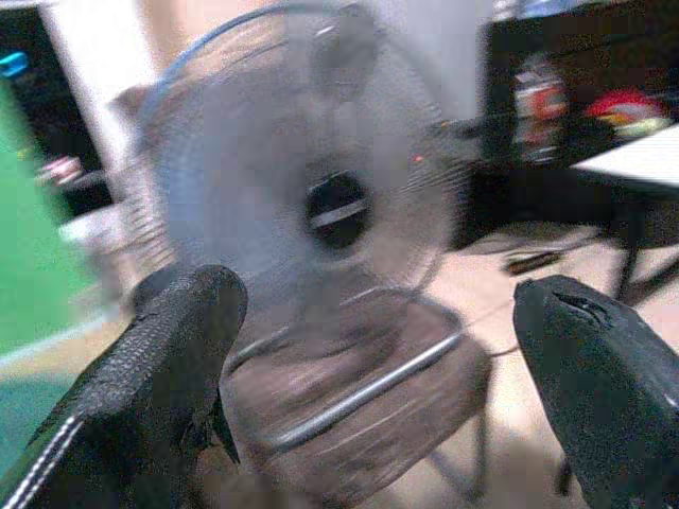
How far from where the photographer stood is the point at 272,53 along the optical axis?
17.59 inches

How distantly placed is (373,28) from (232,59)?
16.1cm

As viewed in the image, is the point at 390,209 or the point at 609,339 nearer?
the point at 609,339

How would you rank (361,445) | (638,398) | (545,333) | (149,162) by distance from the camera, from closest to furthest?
(638,398) < (545,333) < (149,162) < (361,445)

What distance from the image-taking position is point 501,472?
33.58 inches

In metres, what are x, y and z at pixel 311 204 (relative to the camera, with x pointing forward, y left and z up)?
(0.483, 0.035, 0.059)

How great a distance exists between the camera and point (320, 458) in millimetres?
554

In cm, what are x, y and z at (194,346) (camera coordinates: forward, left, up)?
(7.4, 2.6, -1.5)

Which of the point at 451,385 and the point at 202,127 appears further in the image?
the point at 451,385

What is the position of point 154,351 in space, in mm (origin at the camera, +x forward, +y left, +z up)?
(65, 28, -14)

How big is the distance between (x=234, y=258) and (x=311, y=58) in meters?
0.234

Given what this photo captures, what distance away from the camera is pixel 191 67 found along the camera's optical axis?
43.0 cm

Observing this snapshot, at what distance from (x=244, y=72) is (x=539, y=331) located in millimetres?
437

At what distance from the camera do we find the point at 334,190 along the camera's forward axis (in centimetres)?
48.5

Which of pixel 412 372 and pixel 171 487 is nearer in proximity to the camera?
pixel 171 487

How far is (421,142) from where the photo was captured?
1.793 ft

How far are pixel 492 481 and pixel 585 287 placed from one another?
2.973ft

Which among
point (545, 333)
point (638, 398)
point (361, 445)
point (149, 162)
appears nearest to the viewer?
point (638, 398)

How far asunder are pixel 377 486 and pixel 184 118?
1.654 ft

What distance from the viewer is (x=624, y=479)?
0.065 meters

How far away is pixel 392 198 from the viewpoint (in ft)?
1.799

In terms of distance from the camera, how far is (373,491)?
0.561 meters

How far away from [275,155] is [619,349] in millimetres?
437
